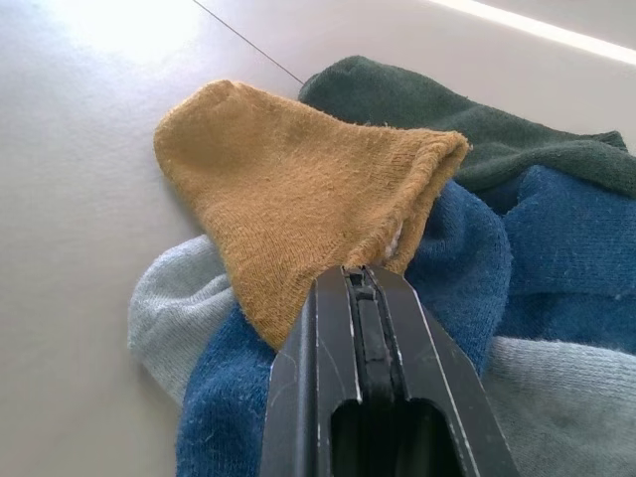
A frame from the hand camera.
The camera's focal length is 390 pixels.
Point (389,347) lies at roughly 2.6in from the camera.
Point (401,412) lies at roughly 2.3in from the camera.
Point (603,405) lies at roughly 3.3in from the camera.
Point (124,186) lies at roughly 7.3in from the camera.
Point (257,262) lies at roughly 4.6in from the camera.
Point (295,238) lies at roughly 4.8in from the camera.
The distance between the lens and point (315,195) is 5.4in.
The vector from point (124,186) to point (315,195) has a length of 4.1in.
